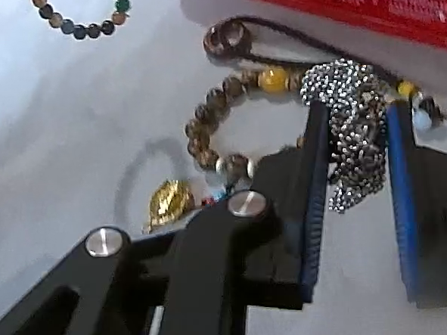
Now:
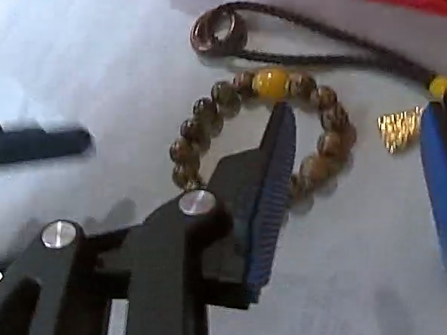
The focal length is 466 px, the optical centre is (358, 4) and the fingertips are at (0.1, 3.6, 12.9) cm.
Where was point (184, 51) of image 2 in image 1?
[195, 51]
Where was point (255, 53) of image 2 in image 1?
[260, 56]
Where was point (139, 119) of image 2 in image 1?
[155, 102]
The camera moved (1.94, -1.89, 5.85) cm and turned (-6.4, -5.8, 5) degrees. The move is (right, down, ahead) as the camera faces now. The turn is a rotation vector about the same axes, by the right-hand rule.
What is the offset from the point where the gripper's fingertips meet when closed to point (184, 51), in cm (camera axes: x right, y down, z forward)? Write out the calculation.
In image 1: (195, 51)
Lens distortion: noticeable, but triangulation still works here
Corrected for the turn = (195, 51) rotated by (6.4, 5.8, -5) degrees = (249, 10)
Shift in x = 249 - 184 = 65 px
Pixels from centre = 249 - 358 = -109 px
Depth = (focal length * move right - pixels from centre * move ahead) / shift = (466 * 1.94 - (-109) * 5.85) / 65 = (904.04 - (-637.65)) / 65 = 1541.69 / 65 = 23.7 cm
Right of the camera: about -9.4 cm
Down from the camera: about 2.5 cm
Offset = (right, down, depth) - fingertips = (-9.4, 2.5, 23.7) - (0.1, 3.6, 12.9) = (-9.5, -1.1, 10.8) cm
Between the fingers? no
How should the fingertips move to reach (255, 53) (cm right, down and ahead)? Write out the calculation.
In image 1: (260, 56)
Lens distortion: small
Corrected for the turn = (260, 56) rotated by (6.4, 5.8, -5) degrees = (311, 9)
Shift in x = 311 - 255 = 56 px
Pixels from centre = 311 - 358 = -47 px
Depth = (focal length * move right - pixels from centre * move ahead) / shift = (466 * 1.94 - (-47) * 5.85) / 56 = (904.04 - (-274.95)) / 56 = 1178.99 / 56 = 21.1 cm
Right of the camera = (x - centre x) * depth / focal length = (255 - 358) * 21.1 / 466 = -4.7 cm
Down from the camera = (y - centre y) * depth / focal length = (53 - 4) * 21.1 / 466 = 2.2 cm
Offset = (right, down, depth) - fingertips = (-4.7, 2.2, 21.1) - (0.1, 3.6, 12.9) = (-4.8, -1.4, 8.2) cm
Between the fingers? no
